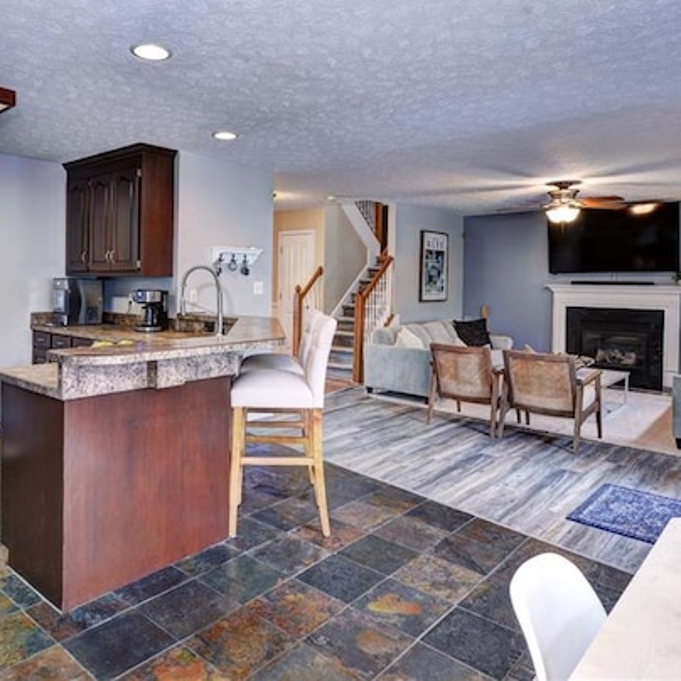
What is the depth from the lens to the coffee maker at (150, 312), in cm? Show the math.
Edge pixels: (149, 289), (149, 331)
Real size parallel to the image plane ≈ 34.1 cm
Size in the image = 331 − 289 = 42 px
Focal length ≈ 570 px
Distance from the camera = focal length × real size ÷ size in the image = 570 × 34.1 ÷ 42 = 462.8 cm
